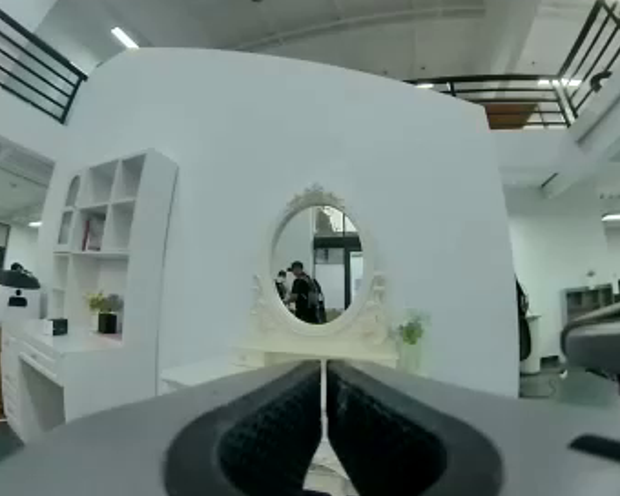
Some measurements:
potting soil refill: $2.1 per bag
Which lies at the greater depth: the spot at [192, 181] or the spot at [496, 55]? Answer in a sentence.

My answer is the spot at [496, 55].

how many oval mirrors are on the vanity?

just one

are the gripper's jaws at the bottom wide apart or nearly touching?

nearly touching, with a thin gap

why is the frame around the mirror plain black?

it's not, it's ornate and cream-white

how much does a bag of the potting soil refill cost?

it costs $2.1 per bag.

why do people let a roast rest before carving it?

resting lets the juices settle back into the meat so less runs out when you cut it.

